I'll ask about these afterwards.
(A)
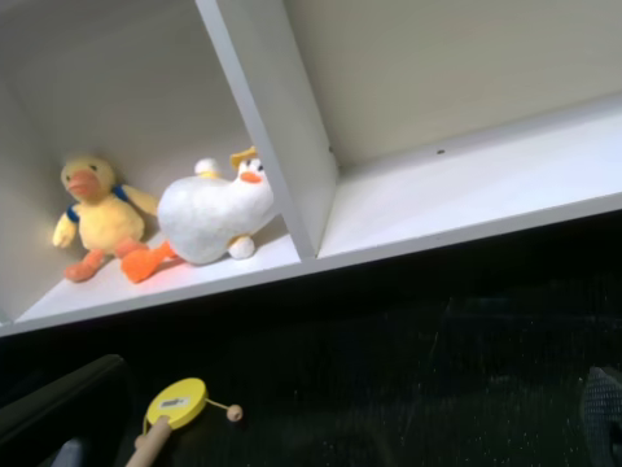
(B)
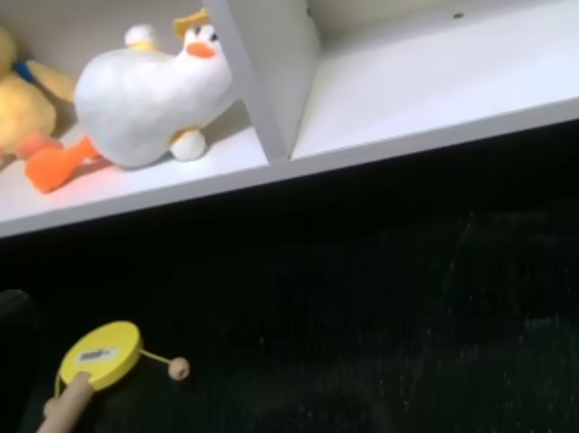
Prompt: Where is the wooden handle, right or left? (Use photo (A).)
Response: left

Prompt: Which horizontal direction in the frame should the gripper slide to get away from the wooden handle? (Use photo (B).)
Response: right

